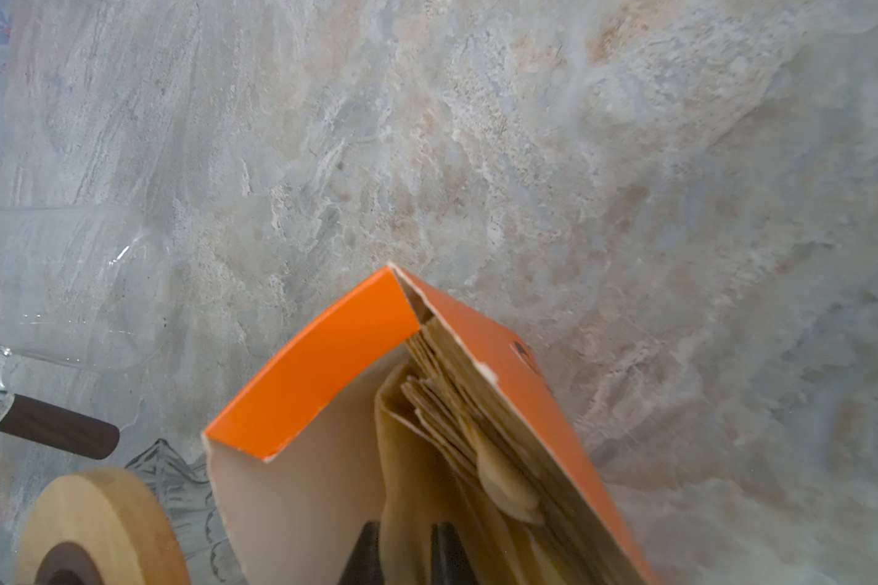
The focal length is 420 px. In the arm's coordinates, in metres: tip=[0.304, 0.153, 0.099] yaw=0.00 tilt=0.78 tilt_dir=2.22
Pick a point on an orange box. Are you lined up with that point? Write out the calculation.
Orange box: pixel (288, 441)
Where the gripper would land if lowered vertically: (402, 546)
Error right in the picture ≈ -0.016 m
Error up in the picture ≈ 0.023 m
Picture right, in the arm's axes = (cos(yaw), sin(yaw)) = (cos(0.00), sin(0.00)) = (1.000, 0.000)
Picture up, in the arm's axes = (-sin(yaw), cos(yaw)) = (0.000, 1.000)
Move = error right · picture right + error up · picture up = -0.016 · (1.000, 0.000) + 0.023 · (0.000, 1.000) = (-0.016, 0.023) m
Goal = tip + move = (0.304, 0.153) + (-0.016, 0.023) = (0.288, 0.176) m
Distance to move = √((-0.016)² + 0.023²) = 0.028 m
Lined up (within 0.02 m)? 0.028 ≥ 0.02, so no
